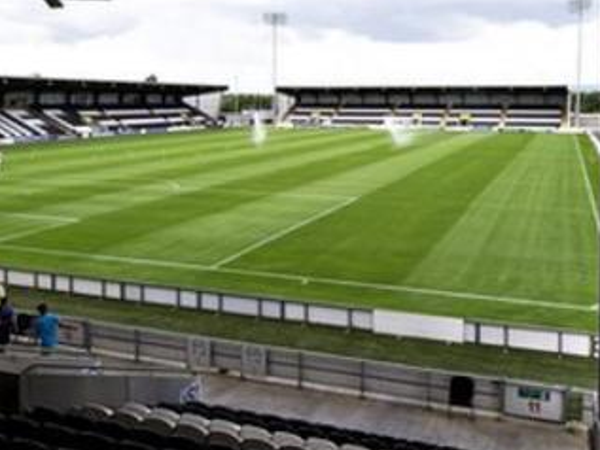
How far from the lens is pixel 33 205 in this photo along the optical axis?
30796 mm

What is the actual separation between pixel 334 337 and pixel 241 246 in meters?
8.60

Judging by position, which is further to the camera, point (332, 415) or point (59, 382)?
point (332, 415)

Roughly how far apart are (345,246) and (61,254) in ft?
27.6

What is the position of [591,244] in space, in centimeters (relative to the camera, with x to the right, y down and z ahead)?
(904, 62, 2244)

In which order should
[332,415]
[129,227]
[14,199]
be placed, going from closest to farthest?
[332,415], [129,227], [14,199]

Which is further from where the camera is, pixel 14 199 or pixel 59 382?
pixel 14 199

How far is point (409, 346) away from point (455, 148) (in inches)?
1602

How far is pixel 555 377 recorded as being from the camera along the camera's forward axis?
1299cm

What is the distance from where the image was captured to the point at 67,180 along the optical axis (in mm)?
37591

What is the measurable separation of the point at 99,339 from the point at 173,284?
221 inches

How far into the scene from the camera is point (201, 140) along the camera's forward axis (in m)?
63.3

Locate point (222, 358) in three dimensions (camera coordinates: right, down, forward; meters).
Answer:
(-1.32, 2.29, 13.29)

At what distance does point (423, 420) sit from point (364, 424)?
35.4 inches

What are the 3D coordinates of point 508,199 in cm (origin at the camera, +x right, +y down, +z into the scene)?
(871, -107, 3036)

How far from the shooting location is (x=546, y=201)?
2983 centimetres

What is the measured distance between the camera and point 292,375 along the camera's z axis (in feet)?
42.1

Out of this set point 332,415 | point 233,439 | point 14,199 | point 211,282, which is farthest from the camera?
point 14,199

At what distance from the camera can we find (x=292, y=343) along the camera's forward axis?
1501 centimetres

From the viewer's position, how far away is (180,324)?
16178mm

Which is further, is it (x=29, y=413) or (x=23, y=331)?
(x=23, y=331)

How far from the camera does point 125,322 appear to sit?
16.3 m

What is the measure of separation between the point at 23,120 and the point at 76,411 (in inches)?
2646
